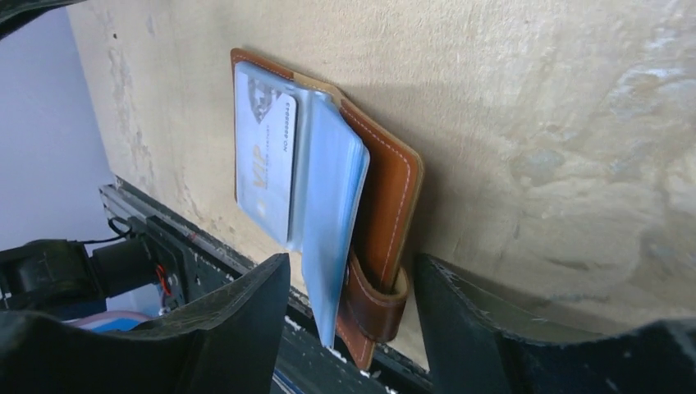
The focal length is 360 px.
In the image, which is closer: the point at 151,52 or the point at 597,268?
the point at 597,268

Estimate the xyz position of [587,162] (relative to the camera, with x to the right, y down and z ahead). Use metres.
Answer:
(0.065, -0.011, 0.099)

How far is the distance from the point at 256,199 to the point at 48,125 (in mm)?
590

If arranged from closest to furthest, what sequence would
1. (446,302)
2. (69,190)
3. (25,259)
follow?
(446,302), (25,259), (69,190)

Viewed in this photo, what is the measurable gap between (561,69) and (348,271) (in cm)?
9.4

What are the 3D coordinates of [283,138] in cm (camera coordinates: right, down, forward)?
(-3.6, -3.2, 17.8)

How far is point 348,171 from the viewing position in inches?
4.62

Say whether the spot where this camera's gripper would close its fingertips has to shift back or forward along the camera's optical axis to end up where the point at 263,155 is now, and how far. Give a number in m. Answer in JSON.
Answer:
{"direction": "forward", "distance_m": 0.048}

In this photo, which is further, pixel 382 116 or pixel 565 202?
pixel 382 116

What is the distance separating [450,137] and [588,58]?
4.7 cm

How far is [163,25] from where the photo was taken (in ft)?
0.917

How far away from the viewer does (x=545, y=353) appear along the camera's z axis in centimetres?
4.6

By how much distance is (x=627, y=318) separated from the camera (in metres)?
0.102

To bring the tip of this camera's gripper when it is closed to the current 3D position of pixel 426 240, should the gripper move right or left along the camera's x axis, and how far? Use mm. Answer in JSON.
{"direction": "right", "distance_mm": 32}

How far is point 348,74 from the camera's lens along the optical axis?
0.154 m

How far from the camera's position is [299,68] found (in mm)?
176

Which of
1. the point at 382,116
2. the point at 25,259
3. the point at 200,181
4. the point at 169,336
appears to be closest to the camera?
the point at 169,336

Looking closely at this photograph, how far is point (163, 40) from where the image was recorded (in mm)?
287

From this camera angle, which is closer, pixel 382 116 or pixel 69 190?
pixel 382 116

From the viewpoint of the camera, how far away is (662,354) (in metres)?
0.033

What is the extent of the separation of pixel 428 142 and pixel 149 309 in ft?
1.966

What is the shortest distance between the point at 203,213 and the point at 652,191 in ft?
1.049

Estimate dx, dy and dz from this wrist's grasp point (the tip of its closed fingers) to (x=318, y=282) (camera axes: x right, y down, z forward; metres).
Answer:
(-0.014, 0.009, 0.009)

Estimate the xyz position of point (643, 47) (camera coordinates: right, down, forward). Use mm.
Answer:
(69, -37, 84)

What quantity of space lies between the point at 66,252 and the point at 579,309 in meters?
0.474

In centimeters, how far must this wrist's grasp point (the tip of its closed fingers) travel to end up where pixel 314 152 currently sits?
5.3

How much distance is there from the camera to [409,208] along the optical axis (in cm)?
11.2
